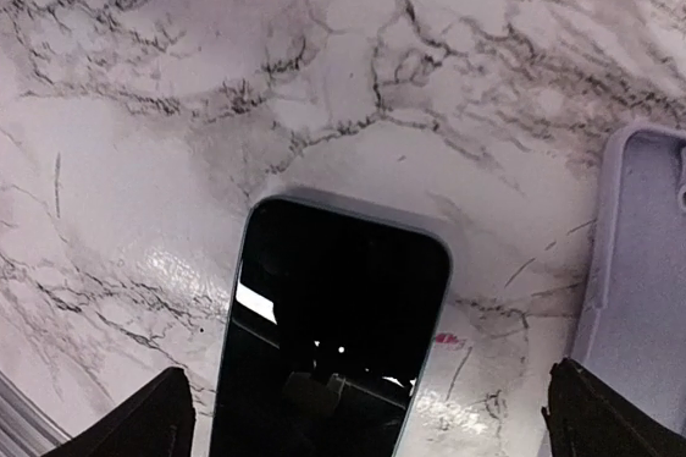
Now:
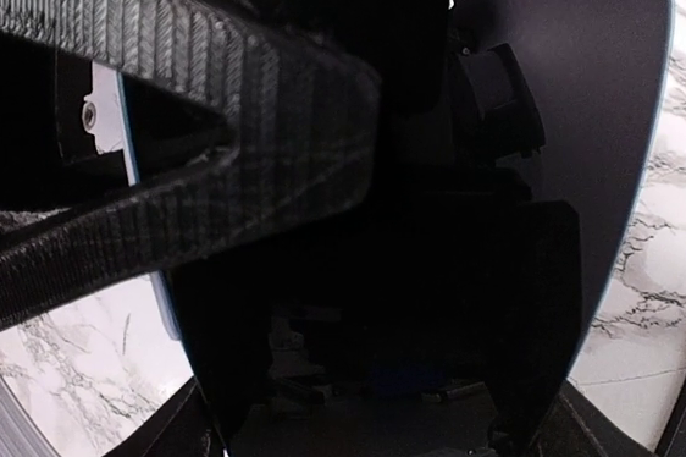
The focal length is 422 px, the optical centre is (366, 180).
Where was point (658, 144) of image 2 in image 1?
out of view
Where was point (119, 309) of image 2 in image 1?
[45, 151]
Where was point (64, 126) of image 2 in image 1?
moved
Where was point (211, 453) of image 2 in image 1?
on the gripper
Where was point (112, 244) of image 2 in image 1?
moved
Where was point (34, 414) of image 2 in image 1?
out of view
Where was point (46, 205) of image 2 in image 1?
out of view
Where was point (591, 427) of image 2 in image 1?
on the gripper
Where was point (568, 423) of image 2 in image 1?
on the gripper
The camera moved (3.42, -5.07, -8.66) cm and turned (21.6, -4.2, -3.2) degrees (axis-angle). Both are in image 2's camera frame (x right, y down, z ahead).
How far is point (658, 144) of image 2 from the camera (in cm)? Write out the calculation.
In image 1: out of view, so can't triangulate
Depth by eye ~ 25.2 cm
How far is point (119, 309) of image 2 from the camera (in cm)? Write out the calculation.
In image 1: (45, 151)
Lens distortion: too large to triangulate
Depth by eye ~ 24.7 cm
